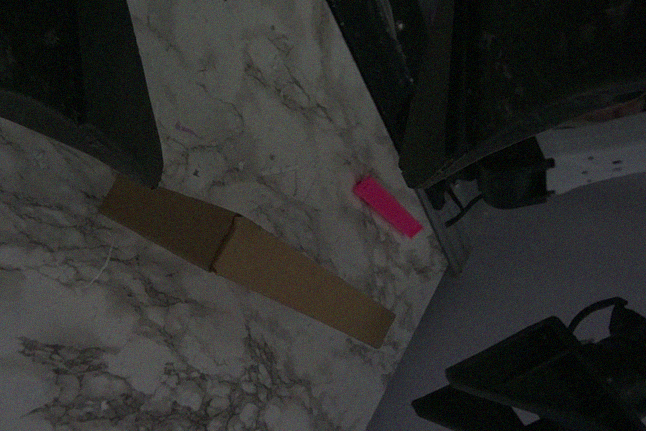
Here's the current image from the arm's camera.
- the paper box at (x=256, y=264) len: 23.3 cm
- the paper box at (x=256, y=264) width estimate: 3.0 cm
